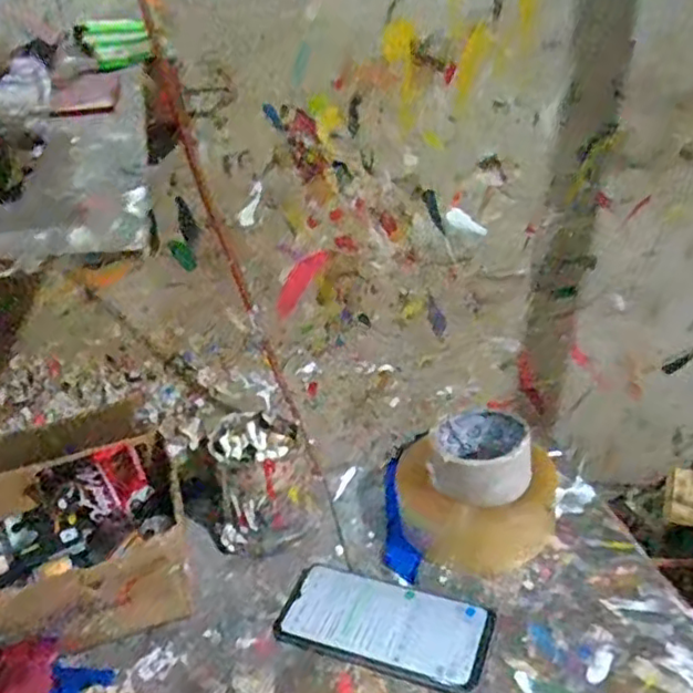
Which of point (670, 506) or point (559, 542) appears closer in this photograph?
point (559, 542)

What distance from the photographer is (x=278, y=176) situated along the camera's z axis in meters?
0.567

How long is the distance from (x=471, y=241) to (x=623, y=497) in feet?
1.255

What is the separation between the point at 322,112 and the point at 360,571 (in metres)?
0.378

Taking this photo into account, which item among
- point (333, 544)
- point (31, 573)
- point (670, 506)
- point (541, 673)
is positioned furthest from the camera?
point (670, 506)

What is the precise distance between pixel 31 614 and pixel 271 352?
0.281m

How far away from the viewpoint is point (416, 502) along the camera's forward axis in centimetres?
61.5

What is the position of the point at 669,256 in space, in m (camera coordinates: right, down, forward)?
(0.315, -0.088, 0.688)

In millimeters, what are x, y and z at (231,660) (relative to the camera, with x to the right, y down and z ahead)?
(-87, 238, 535)

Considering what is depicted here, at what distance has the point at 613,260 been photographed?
677mm

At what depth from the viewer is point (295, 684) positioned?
0.514 meters

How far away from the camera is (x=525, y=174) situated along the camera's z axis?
0.611m

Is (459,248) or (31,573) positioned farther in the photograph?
(459,248)

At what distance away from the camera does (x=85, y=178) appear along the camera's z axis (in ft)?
1.046

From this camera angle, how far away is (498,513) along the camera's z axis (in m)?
0.593

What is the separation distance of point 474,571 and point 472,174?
0.336m

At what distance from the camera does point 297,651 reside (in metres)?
0.537

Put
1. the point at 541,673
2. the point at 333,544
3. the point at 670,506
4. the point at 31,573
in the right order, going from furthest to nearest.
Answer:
the point at 670,506, the point at 333,544, the point at 31,573, the point at 541,673

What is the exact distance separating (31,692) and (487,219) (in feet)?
1.723

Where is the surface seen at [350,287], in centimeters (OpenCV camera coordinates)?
(0.3, -5.3, 63.3)

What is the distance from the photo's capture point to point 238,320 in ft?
2.042

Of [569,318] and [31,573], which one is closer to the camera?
[31,573]

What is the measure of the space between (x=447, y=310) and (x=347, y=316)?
0.317 feet
